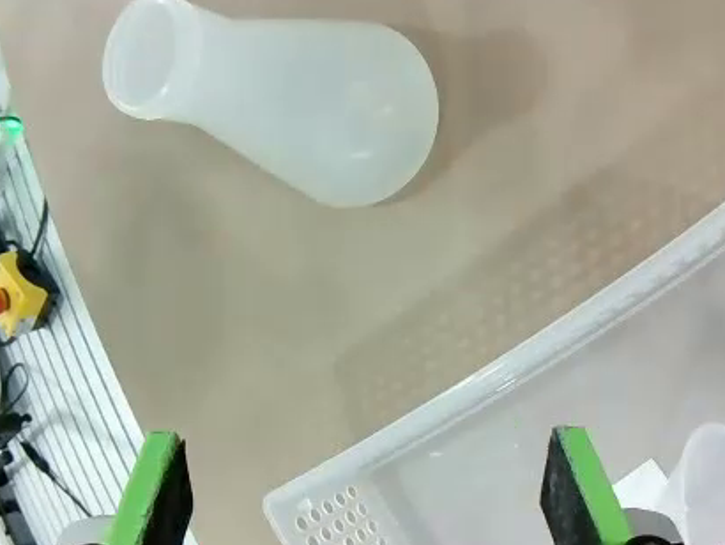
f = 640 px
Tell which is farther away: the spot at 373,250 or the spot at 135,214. spot at 135,214
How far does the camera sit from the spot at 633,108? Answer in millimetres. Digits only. 289
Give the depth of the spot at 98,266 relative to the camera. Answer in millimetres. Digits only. 491
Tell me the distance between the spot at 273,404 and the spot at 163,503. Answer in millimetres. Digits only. 299
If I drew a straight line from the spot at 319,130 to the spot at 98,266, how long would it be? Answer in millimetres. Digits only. 294
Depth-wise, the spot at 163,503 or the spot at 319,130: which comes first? spot at 163,503
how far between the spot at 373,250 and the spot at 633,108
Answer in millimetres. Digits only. 163
